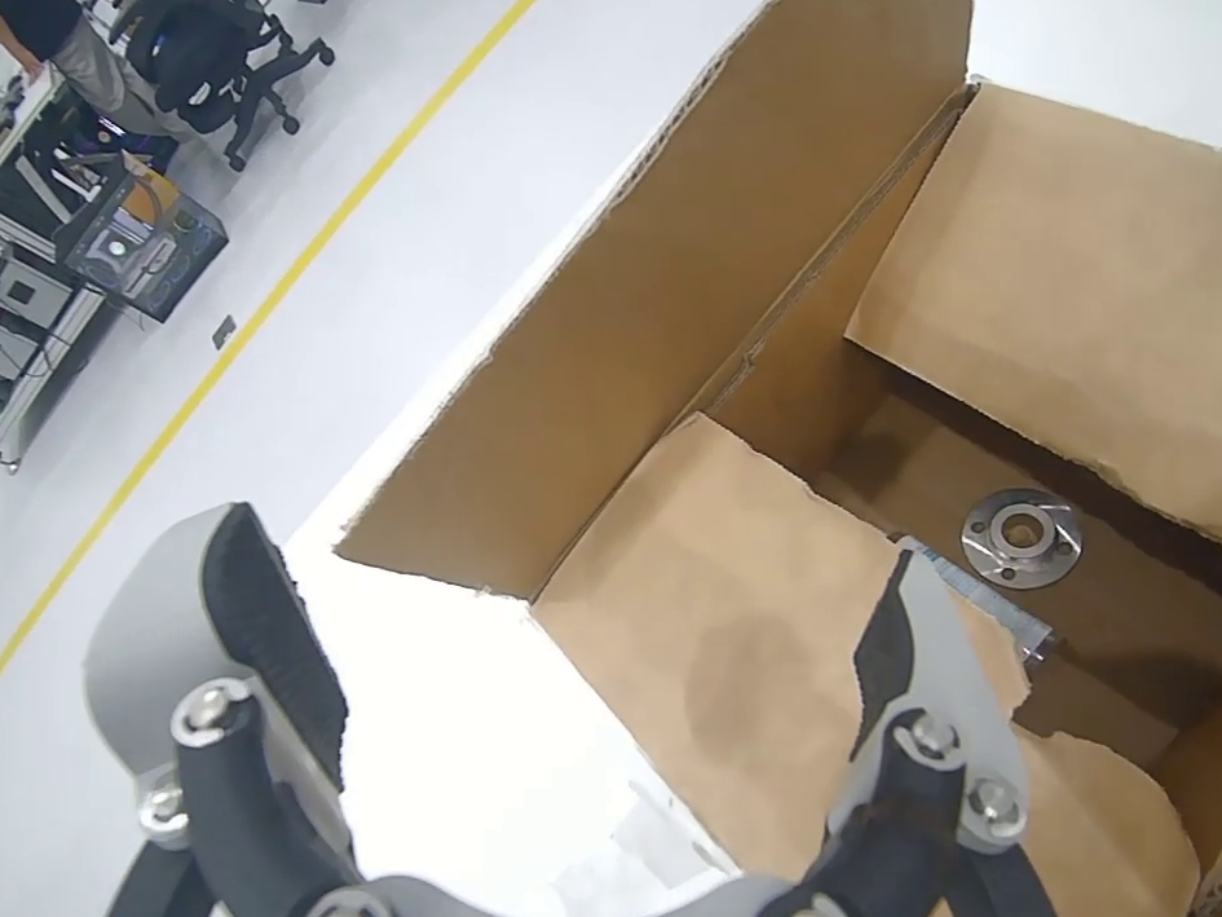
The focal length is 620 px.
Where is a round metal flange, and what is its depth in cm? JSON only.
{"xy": [1023, 539], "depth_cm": 31.4}
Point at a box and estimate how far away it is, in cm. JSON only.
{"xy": [879, 283], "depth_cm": 29.0}
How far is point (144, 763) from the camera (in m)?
0.083
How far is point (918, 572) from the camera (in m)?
0.114
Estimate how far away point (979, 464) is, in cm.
33.6
